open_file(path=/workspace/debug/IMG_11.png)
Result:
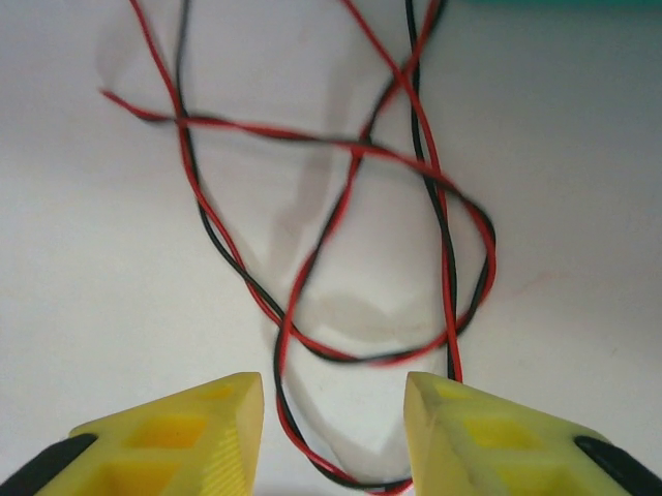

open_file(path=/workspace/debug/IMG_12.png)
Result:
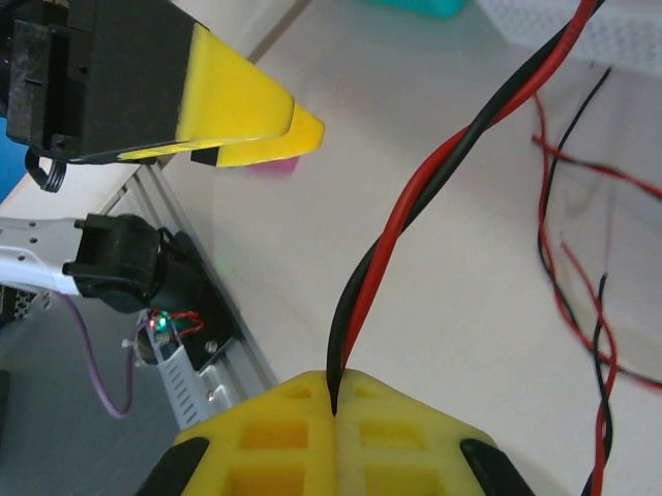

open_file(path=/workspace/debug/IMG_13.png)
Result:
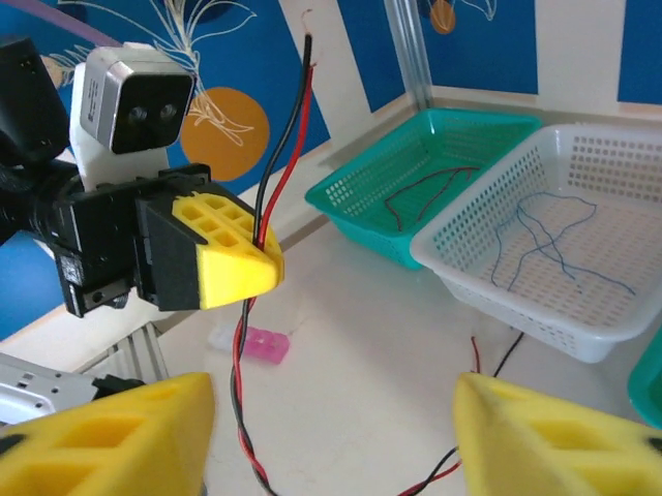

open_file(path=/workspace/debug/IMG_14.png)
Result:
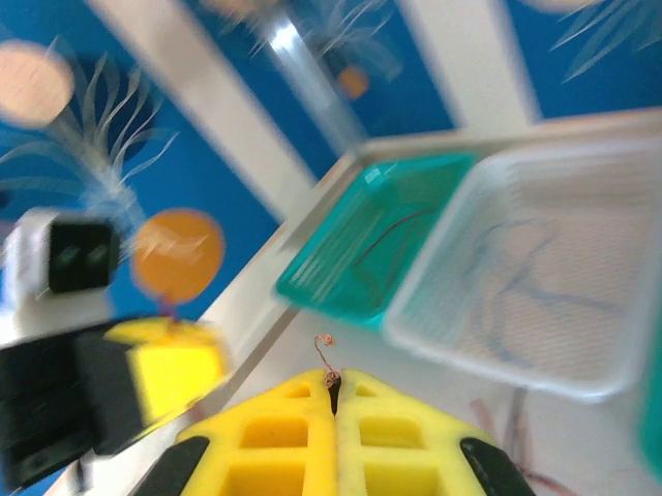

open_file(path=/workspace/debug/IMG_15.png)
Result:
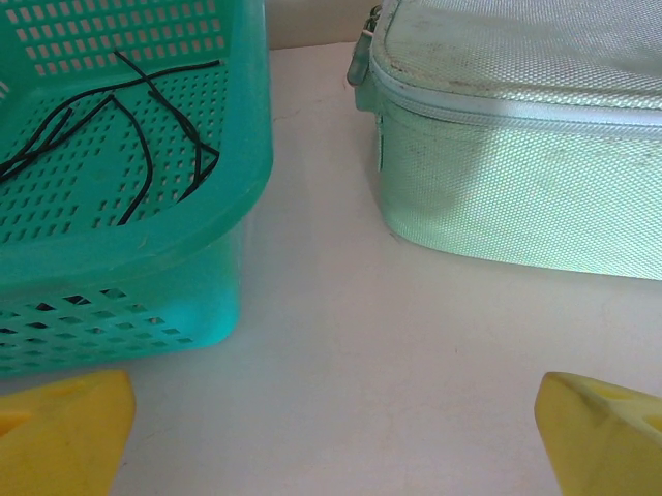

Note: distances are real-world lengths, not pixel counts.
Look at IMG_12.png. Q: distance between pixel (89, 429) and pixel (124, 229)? roughly 29.0 centimetres
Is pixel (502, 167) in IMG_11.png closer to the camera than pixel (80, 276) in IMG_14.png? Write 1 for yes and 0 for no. 1
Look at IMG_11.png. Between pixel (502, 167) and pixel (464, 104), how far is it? roughly 3.4 centimetres
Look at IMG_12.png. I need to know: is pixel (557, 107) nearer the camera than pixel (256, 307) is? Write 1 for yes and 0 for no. 1
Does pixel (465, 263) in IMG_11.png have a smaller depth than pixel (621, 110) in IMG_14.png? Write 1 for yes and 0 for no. 1
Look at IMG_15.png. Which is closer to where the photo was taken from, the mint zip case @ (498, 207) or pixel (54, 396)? pixel (54, 396)
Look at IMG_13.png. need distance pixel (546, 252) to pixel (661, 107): roughly 23.9 centimetres
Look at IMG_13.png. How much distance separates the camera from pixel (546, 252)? roughly 56.8 centimetres
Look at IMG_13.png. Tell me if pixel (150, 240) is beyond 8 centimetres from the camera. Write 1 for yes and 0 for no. 1
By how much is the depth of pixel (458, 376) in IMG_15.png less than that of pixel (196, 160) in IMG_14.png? 54.9 centimetres
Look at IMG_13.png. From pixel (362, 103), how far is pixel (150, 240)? roughly 72.4 centimetres
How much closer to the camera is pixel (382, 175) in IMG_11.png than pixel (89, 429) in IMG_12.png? 31.5 centimetres
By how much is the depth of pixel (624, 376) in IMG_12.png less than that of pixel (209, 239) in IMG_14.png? 48.0 centimetres
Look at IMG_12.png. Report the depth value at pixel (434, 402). roughly 31.9 centimetres
